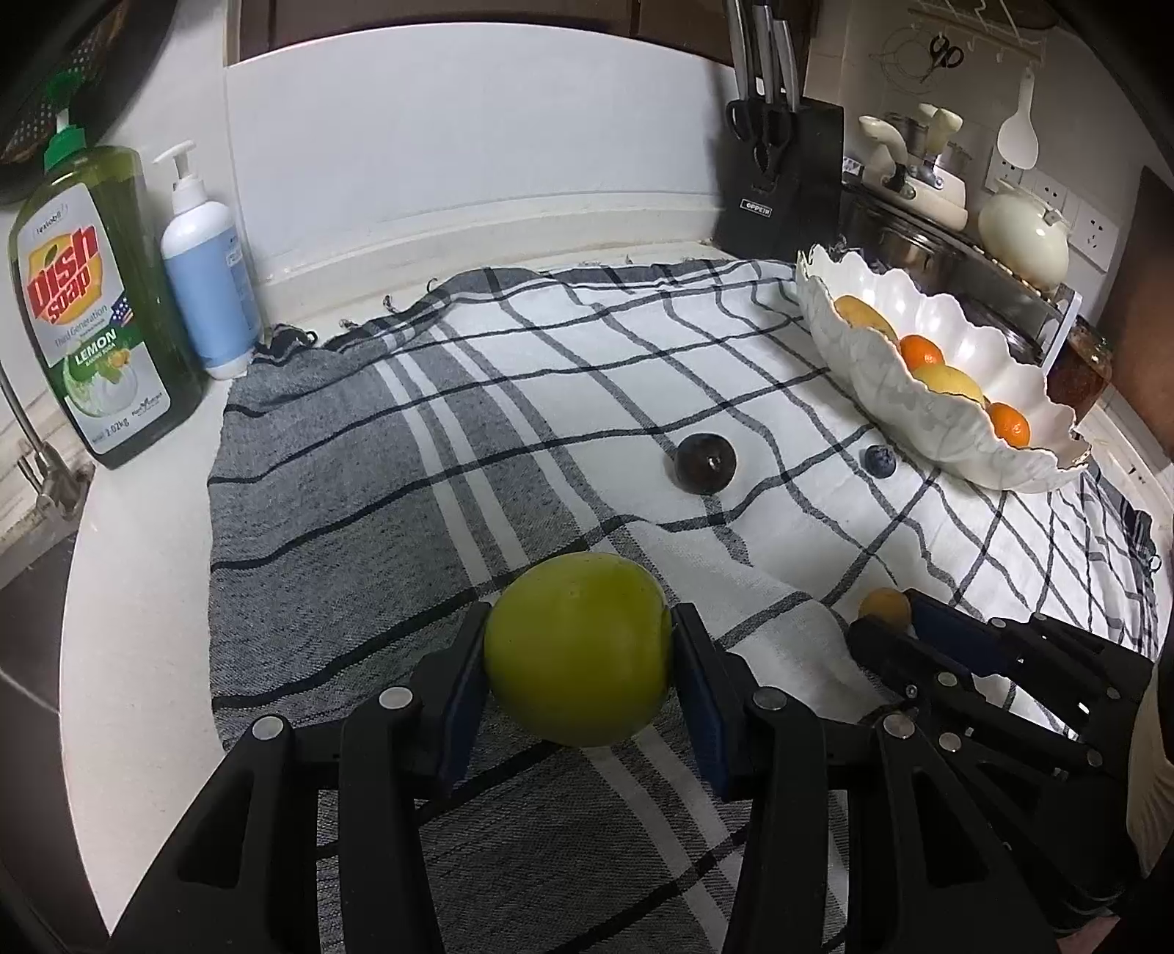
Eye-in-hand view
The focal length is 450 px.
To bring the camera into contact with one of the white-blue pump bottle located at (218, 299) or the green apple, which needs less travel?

The green apple

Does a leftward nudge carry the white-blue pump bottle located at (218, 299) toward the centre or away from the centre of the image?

Away from the centre

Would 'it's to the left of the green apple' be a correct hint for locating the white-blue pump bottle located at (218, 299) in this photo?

Yes

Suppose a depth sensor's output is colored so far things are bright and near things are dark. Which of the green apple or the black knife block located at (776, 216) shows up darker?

The green apple

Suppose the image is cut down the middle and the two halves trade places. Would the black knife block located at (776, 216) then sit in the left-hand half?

Yes

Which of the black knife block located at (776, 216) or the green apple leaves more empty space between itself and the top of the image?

The green apple

